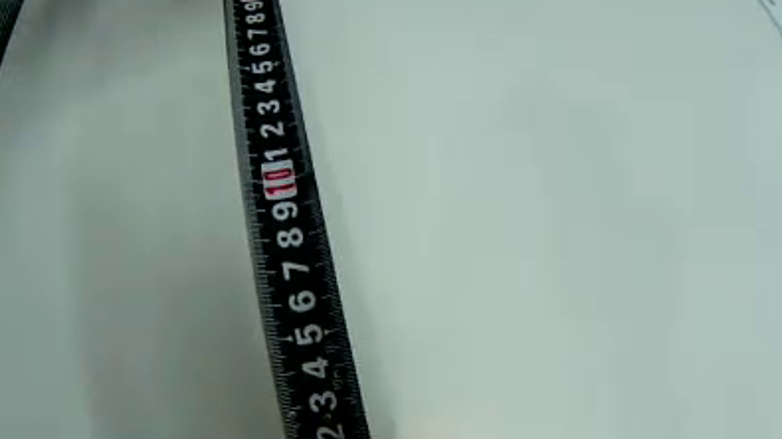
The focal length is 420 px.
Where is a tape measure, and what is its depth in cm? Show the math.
Pixel: (297, 293)
Endpoints: (249, 242), (325, 226)
Size in the image = √((325 − 249)² + (242 − 226)²) = 78 px
Real size ≈ 2.4 cm
Distance = focal length × real size ÷ size in the image = 420 × 2.4 ÷ 78 = 12.9 cm
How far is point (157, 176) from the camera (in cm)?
15.0
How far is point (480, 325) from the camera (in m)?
0.133
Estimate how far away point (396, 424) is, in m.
0.129
